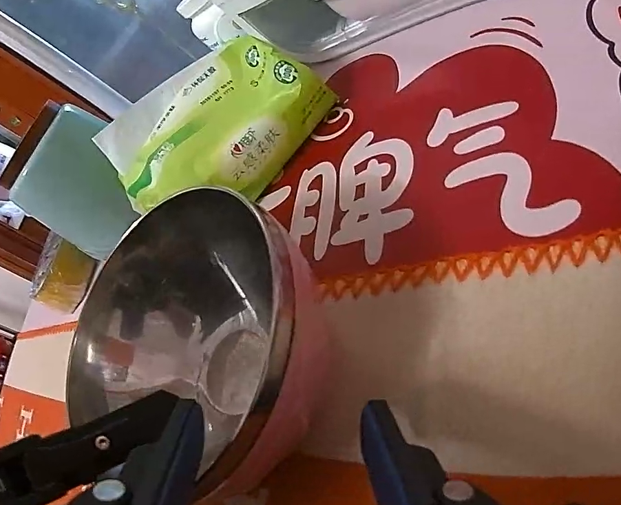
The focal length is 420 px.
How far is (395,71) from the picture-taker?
241 millimetres

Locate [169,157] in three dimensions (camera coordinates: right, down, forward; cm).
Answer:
(-8.0, -5.6, 22.9)

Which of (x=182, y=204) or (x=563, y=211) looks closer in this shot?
(x=563, y=211)

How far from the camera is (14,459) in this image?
79mm

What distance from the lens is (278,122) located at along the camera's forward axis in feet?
0.76

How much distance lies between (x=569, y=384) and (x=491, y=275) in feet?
0.16

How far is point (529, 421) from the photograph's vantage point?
0.11 metres

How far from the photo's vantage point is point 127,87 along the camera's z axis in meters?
0.47

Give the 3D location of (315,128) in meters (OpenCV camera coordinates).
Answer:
(0.004, -0.079, 0.260)

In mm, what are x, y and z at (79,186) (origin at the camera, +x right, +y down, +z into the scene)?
(-185, -58, 302)

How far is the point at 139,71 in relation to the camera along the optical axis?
18.88 inches

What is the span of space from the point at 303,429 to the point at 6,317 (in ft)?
5.59

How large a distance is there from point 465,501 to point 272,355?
61 millimetres

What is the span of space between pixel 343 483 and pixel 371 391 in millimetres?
36

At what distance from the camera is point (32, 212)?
30.7 cm

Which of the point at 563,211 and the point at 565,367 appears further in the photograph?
the point at 563,211

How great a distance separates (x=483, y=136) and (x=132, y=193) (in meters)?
0.20

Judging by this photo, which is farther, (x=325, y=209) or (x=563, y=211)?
(x=325, y=209)

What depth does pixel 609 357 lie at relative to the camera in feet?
0.34

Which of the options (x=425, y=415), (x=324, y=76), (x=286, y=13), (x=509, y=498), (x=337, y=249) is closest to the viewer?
(x=509, y=498)

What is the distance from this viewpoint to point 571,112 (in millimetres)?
152

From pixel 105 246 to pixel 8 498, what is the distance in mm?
296

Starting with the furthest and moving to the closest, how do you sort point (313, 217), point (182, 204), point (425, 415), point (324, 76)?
point (324, 76)
point (313, 217)
point (182, 204)
point (425, 415)
